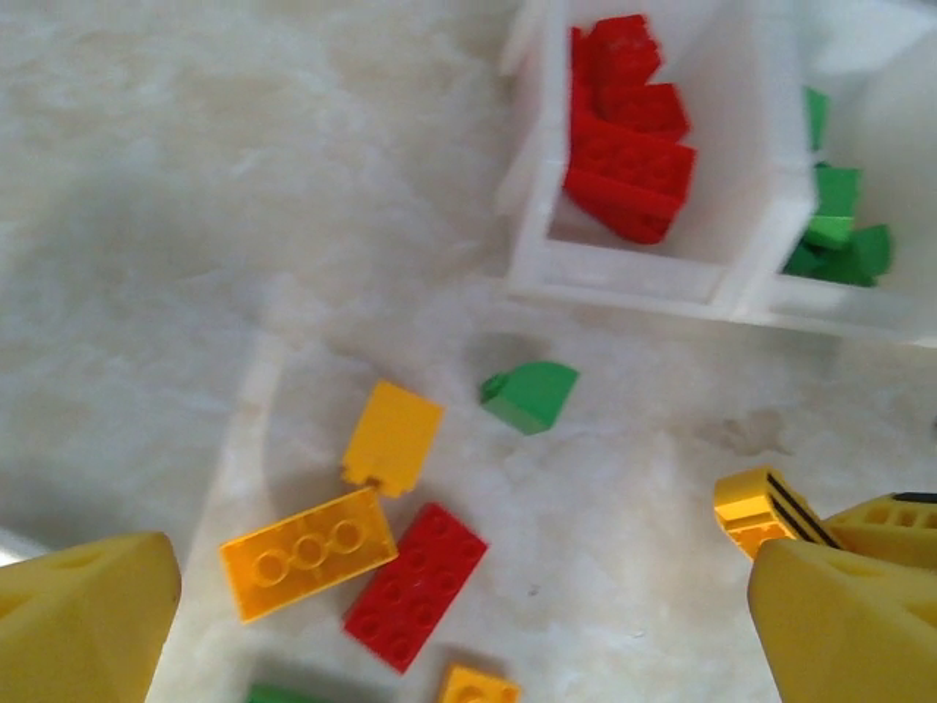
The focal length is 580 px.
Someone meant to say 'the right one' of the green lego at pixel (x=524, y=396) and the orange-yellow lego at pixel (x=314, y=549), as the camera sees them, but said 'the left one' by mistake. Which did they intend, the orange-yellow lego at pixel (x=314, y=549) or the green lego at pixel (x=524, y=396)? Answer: The green lego.
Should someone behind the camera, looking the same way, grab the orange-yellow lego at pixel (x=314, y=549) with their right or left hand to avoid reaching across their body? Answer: Left.
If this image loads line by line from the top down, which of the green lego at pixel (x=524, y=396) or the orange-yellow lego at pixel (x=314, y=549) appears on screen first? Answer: The green lego.
